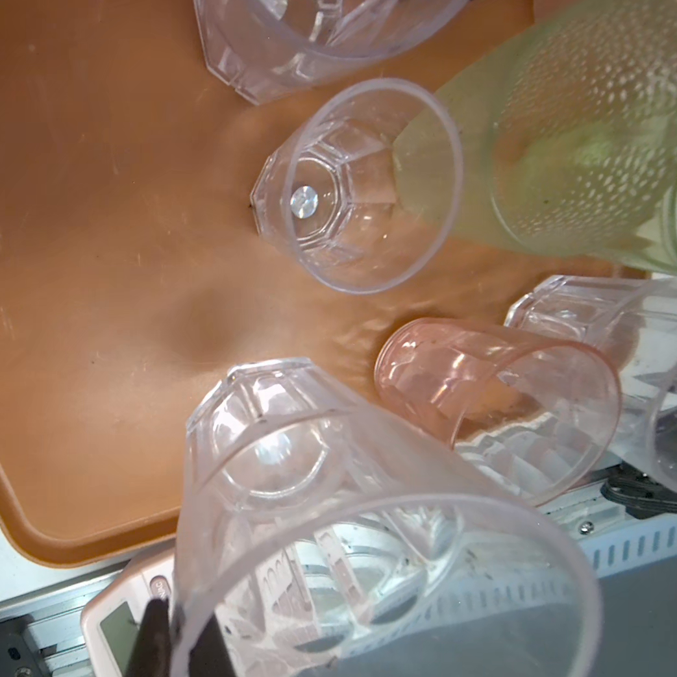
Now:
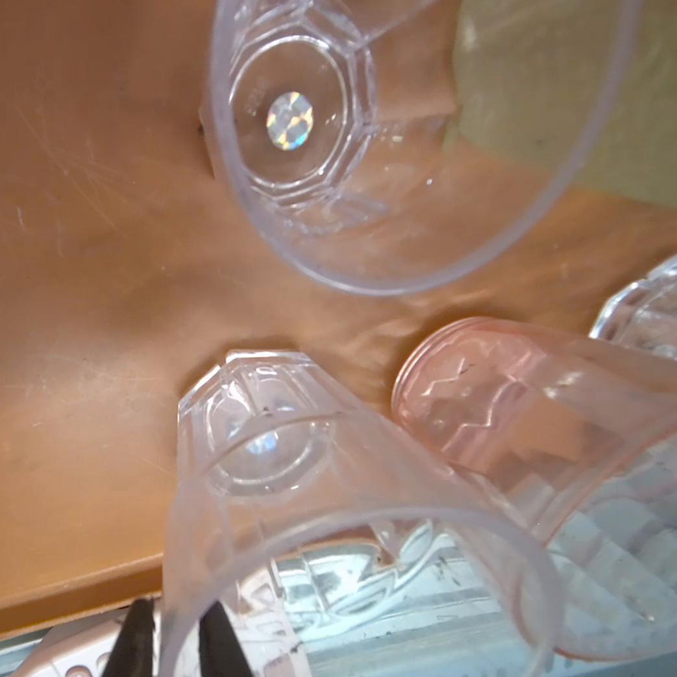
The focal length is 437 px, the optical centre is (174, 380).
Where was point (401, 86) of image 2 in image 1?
[367, 183]
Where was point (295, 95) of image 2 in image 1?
[306, 188]
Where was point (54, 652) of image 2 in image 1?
[142, 566]
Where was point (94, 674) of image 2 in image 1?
[170, 583]
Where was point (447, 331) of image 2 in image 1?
[408, 326]
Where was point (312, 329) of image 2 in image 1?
[318, 327]
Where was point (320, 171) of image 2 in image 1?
[322, 230]
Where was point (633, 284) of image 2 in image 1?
[526, 295]
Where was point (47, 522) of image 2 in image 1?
[137, 469]
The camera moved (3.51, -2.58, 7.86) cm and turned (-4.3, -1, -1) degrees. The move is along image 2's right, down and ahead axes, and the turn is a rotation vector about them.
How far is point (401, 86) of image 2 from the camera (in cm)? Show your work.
Match in image 1: (367, 183)
Lens distortion: small, but non-square pixels can throw off triangulation
Depth ≈ 12.7 cm
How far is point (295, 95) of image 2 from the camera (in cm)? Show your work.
Match in image 1: (306, 188)
Lens distortion: small, but non-square pixels can throw off triangulation
Depth ≈ 12.6 cm
